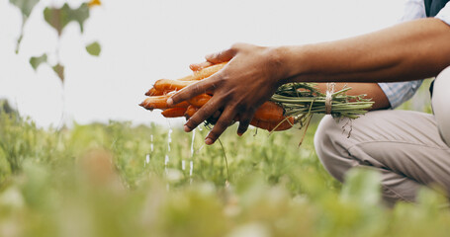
How far back from the lens is the bunch of carrot?
Answer: Approx. 962 millimetres
From this vantage point, how far off is the twine?
Answer: Approx. 997 millimetres
Could you estimate how far point x=395, y=98 is from the camera?
Answer: Approx. 1072 millimetres
Give me the depth of point x=431, y=63.
Answer: Approx. 880 millimetres
how far away is point x=252, y=93 from the camera in this shot
Answer: Approx. 872 millimetres
